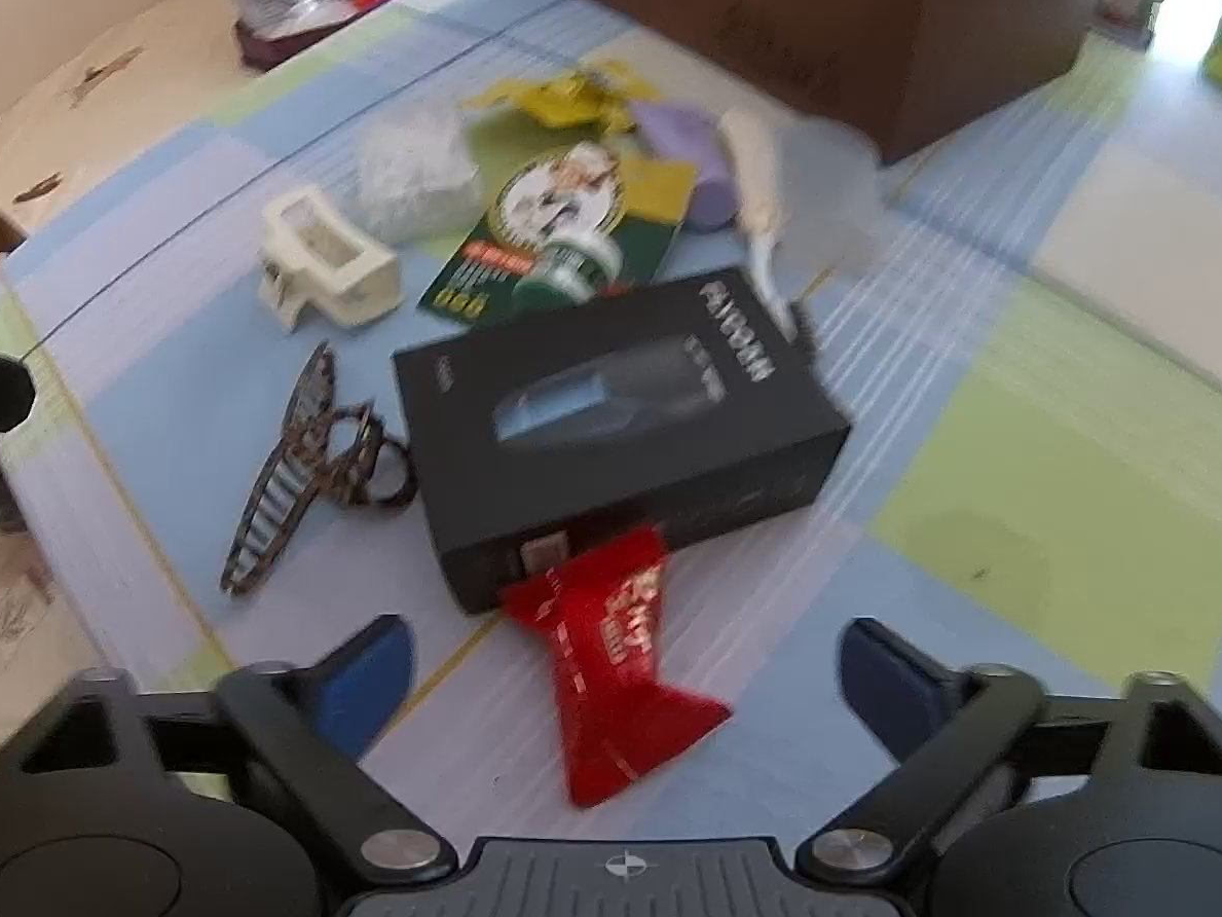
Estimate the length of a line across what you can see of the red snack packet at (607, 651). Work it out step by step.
True size ≈ 6.7 cm
Opposite edges: (570, 557), (654, 769)
Size in the image = √((654 - 570)² + (769 - 557)²) = 228 px
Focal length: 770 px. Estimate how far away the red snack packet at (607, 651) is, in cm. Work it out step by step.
Distance = focal length · true size / size in the image = 770 · 6.7 / 228 = 22.6 cm
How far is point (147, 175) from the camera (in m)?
0.396
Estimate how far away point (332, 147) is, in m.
0.396
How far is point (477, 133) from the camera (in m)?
0.396
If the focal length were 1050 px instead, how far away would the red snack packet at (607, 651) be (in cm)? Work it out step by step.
Distance = focal length · true size / size in the image = 1050 · 6.7 / 228 = 30.9 cm
